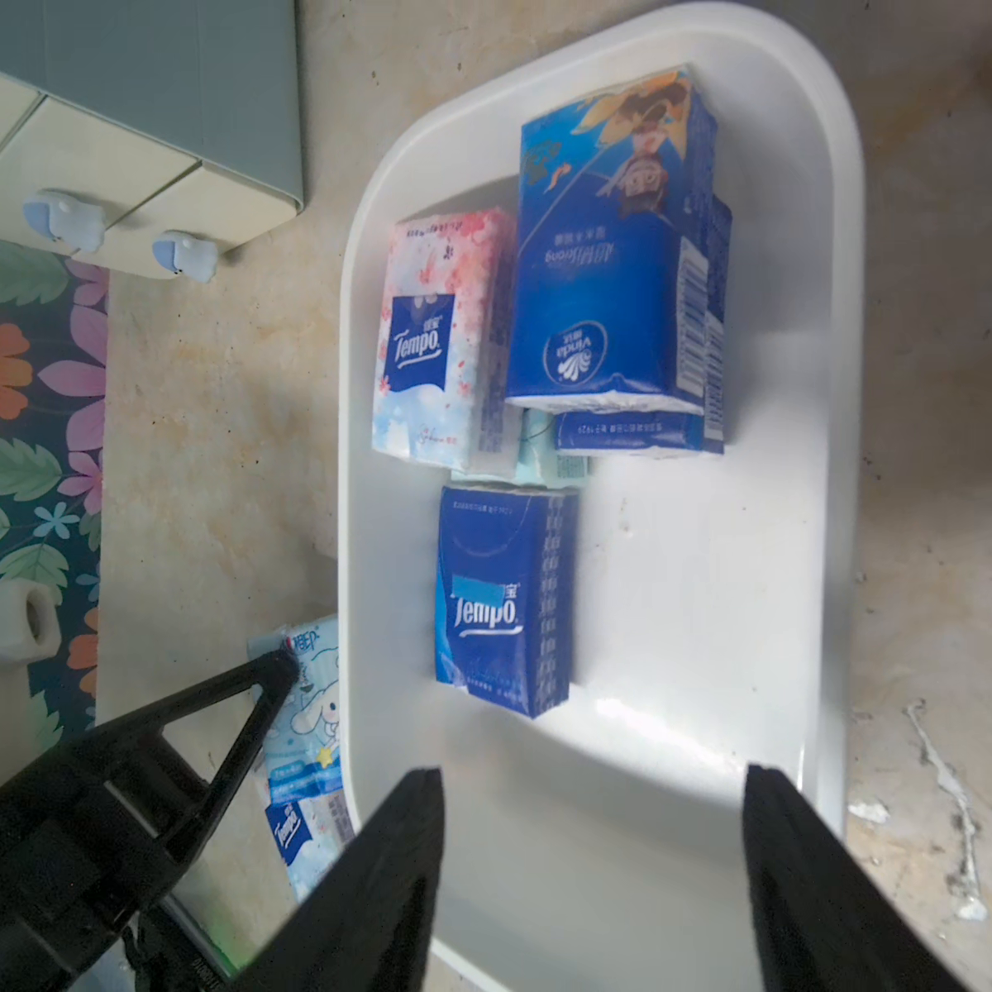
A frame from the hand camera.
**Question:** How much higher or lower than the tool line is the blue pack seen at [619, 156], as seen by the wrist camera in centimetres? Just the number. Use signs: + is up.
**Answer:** 9.5

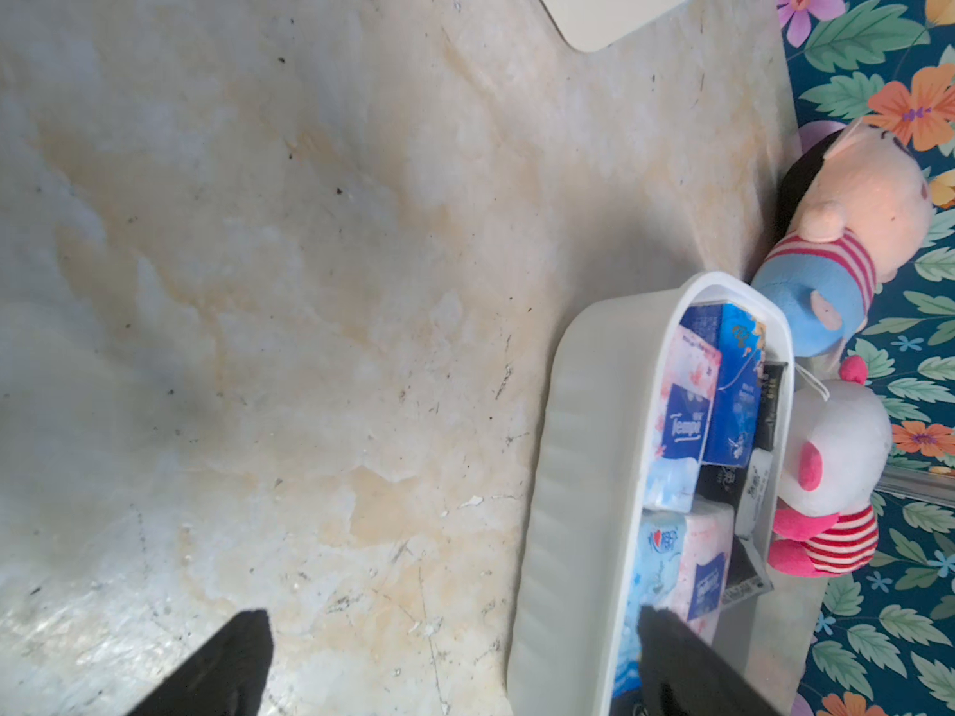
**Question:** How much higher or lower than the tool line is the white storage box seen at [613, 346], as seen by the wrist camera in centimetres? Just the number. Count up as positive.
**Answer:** 2.1

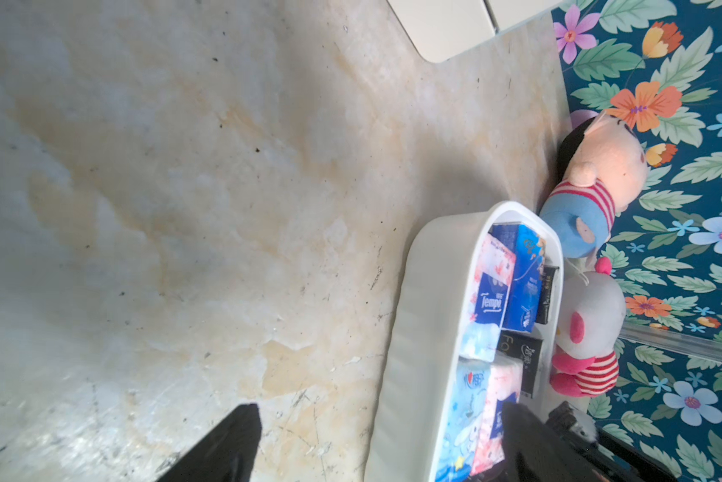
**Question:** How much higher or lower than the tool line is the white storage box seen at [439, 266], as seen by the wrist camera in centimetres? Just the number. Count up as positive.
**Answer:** 0.1

